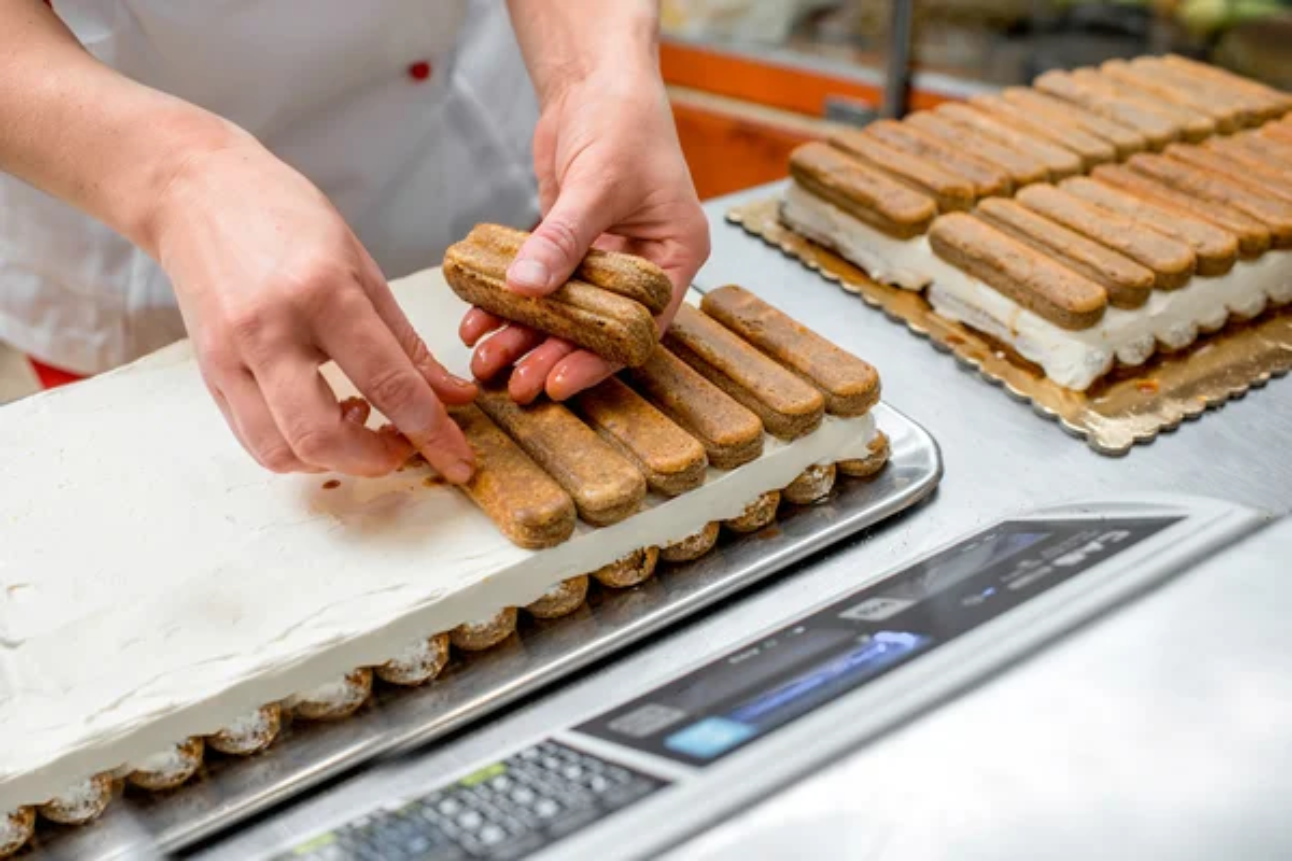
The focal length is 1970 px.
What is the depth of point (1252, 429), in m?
0.86
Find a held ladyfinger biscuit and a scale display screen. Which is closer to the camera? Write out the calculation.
Held ladyfinger biscuit: at (556, 308), depth ≈ 75.8 cm
Scale display screen: at (864, 638), depth ≈ 65.2 cm
Comparison: 65.2 < 75.8
Answer: scale display screen
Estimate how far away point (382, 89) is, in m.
0.96
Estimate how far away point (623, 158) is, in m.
0.80
